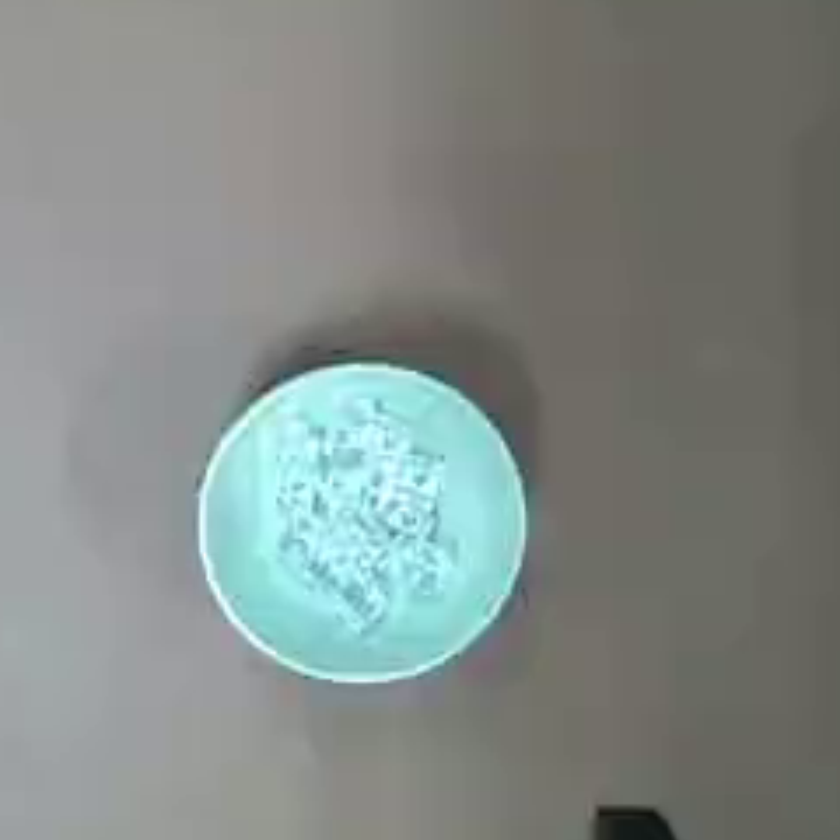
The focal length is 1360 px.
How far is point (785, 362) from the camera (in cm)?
60.3
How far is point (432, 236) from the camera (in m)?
0.59
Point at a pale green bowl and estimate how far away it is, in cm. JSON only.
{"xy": [281, 614], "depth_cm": 58.7}
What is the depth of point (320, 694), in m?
0.62
